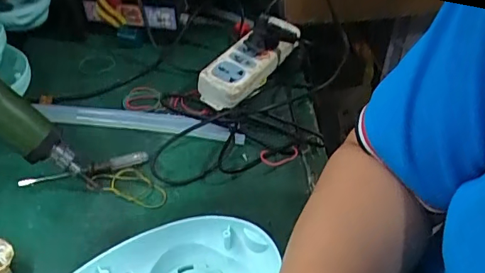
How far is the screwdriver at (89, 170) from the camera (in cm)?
50.3
